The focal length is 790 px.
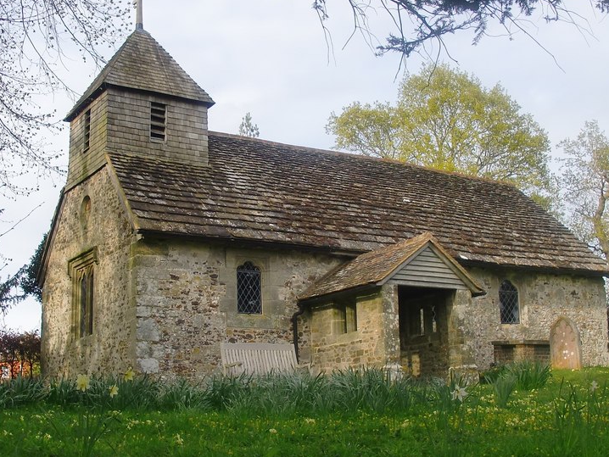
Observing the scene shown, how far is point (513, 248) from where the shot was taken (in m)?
22.6

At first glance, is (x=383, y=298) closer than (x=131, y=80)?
Yes

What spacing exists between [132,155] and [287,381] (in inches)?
365

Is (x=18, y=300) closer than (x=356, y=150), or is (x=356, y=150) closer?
(x=18, y=300)

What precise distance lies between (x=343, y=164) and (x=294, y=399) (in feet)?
49.3

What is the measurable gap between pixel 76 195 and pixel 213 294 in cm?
583

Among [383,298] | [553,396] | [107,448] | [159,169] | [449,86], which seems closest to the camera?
[107,448]

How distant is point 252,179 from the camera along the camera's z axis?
2077cm

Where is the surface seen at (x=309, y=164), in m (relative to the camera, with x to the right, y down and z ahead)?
(0.14, -1.95, 23.84)

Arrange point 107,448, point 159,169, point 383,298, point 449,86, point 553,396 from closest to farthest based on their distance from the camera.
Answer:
point 107,448 → point 553,396 → point 383,298 → point 159,169 → point 449,86

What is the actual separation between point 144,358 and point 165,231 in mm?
2671

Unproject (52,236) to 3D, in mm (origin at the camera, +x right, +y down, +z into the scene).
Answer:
(-7190, 217, 22426)

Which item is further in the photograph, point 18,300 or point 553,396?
point 18,300

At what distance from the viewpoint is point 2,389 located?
11.9 meters

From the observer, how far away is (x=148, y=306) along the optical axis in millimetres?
16516

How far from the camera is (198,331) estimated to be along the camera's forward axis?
55.6ft

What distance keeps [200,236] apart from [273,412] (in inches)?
302

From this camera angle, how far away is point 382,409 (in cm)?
1017

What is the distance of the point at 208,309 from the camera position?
17.2m

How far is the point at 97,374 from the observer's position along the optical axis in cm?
1793

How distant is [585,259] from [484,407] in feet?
48.4

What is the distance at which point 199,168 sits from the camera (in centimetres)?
2025

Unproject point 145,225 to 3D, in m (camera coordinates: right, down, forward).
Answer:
(-3.33, -0.05, 16.51)
